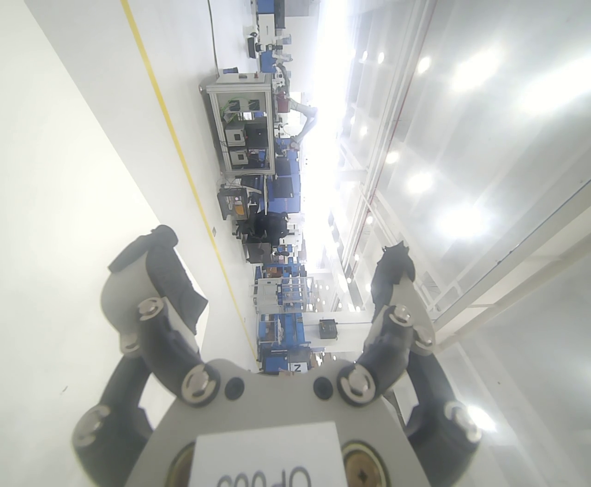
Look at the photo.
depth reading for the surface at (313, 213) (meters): 6.27
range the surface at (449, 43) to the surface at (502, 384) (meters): 5.99
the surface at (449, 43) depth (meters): 3.53
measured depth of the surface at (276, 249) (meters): 5.52
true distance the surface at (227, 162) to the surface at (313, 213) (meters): 3.40
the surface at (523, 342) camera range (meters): 3.39
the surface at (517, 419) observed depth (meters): 3.29
